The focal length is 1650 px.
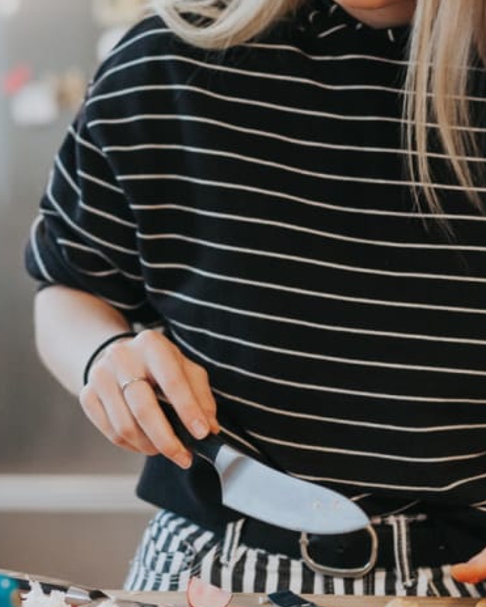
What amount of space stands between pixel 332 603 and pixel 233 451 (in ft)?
0.43

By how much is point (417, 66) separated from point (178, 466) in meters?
0.36

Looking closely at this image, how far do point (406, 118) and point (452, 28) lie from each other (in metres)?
0.09

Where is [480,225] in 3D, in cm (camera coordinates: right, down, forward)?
(18, -6, 129)

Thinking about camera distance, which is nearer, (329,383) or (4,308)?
(329,383)

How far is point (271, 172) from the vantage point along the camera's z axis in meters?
1.32

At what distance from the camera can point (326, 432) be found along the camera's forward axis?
129 centimetres

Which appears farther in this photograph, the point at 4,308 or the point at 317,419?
the point at 4,308

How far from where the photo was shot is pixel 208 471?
4.33ft

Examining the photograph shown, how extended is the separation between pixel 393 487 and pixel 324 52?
1.16ft

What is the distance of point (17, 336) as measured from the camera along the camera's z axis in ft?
10.2

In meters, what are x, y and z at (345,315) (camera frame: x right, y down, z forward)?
(0.08, 0.01, 1.29)

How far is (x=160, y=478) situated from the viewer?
1.36 m

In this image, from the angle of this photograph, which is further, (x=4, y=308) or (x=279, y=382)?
(x=4, y=308)

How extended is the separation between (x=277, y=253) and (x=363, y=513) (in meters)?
0.22

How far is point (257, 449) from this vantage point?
1309 millimetres

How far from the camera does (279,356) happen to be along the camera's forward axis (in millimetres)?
1295

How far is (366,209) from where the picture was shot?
1.30 meters

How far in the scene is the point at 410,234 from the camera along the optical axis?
1.30 m

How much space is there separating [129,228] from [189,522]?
25 cm

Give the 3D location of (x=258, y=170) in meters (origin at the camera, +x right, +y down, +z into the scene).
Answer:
(0.01, -0.11, 1.32)
